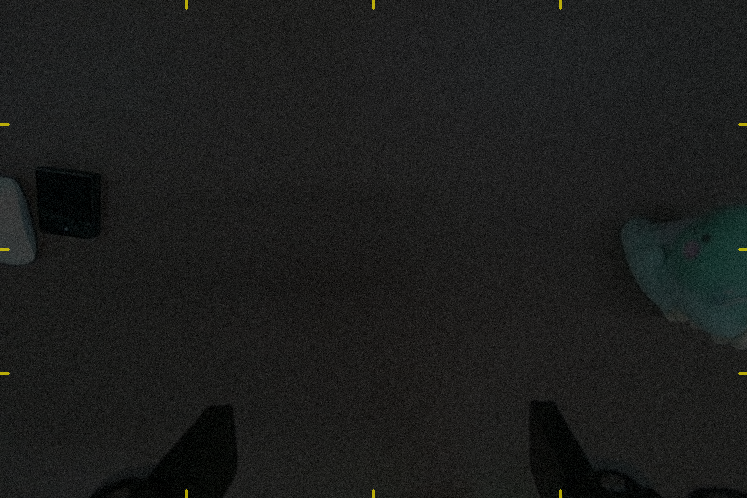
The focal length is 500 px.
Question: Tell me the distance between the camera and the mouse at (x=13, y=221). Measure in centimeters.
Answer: 61.5 centimeters

